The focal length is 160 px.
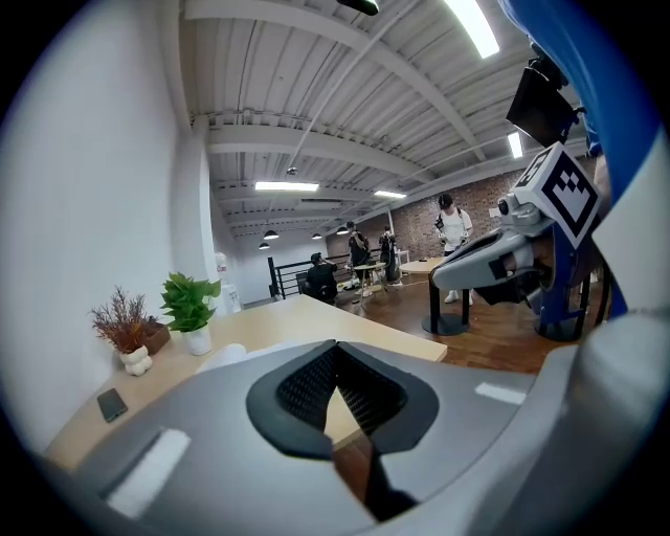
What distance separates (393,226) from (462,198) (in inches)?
99.90

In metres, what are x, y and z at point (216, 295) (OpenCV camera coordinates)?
(-0.472, 0.129, 0.538)

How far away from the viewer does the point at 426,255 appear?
187.85 inches

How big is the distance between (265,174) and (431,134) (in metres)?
3.566

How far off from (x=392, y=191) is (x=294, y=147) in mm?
3100

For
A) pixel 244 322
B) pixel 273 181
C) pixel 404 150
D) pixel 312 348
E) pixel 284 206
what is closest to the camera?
pixel 312 348

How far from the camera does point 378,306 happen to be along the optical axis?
8.790ft

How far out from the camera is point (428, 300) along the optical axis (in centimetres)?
235.9

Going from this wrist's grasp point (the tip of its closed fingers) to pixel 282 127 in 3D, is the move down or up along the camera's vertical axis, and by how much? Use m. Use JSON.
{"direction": "up", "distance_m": 2.094}

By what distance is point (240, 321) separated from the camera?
722mm

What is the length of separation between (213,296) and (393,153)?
4006 millimetres

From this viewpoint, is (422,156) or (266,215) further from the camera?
(266,215)

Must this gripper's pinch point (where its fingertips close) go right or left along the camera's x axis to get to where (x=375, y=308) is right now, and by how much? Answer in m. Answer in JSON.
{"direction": "right", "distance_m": 0.719}

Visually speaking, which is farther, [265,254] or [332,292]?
[265,254]

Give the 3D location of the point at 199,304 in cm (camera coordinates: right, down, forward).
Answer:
(-46.6, 14.1, 43.8)

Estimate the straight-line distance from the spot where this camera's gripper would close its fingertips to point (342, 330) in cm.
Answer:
43.3

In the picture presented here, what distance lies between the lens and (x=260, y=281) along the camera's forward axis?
5243 mm

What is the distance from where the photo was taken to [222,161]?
2.224 meters

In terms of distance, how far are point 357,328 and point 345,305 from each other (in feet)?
8.708

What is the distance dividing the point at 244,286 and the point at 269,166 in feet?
13.070

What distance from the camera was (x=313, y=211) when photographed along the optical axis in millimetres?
5439

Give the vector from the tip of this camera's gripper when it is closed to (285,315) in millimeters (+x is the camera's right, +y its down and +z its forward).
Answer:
(-251, 209, 638)

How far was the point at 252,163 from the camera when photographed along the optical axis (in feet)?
8.468

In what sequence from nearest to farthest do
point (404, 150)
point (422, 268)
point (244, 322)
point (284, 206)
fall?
point (244, 322) < point (422, 268) < point (404, 150) < point (284, 206)

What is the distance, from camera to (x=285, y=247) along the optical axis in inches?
215.26

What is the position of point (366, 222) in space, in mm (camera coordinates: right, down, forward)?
(1255, -1559, 5715)
